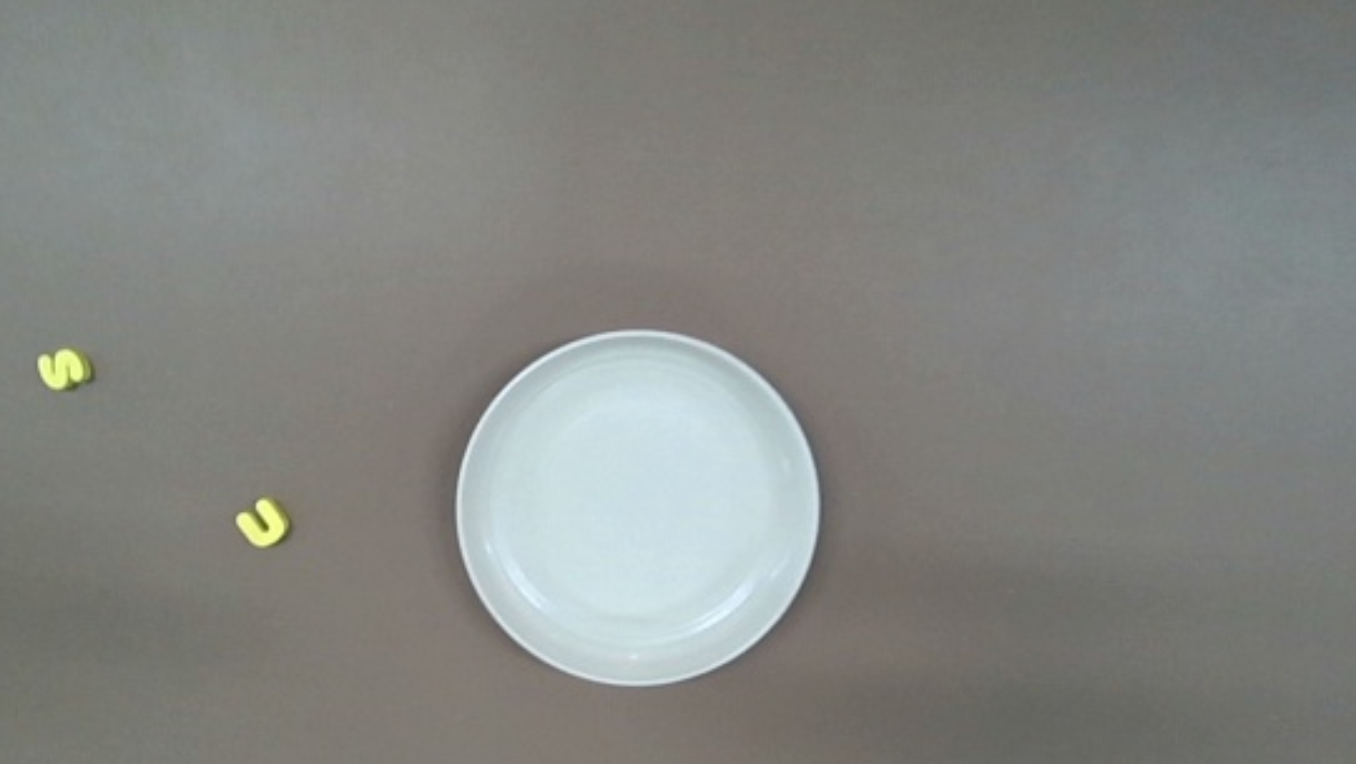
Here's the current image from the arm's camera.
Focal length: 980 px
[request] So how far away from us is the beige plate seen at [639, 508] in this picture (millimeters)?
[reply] The camera is 553 mm from the beige plate seen at [639, 508].
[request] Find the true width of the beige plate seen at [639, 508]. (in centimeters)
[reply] My estimate is 19.9 cm.
